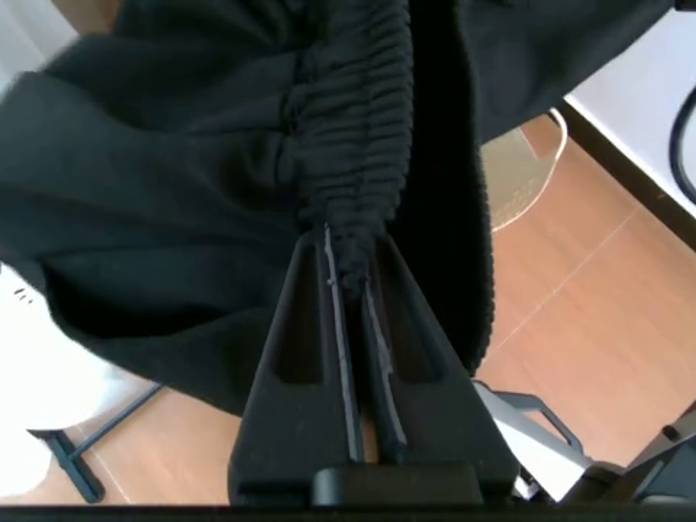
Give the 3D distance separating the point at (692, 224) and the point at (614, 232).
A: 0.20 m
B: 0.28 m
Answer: A
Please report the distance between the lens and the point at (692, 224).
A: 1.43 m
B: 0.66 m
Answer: A
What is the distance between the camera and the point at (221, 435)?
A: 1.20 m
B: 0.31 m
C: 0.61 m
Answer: A
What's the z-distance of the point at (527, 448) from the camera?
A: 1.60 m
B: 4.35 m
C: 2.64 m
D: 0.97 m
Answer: D
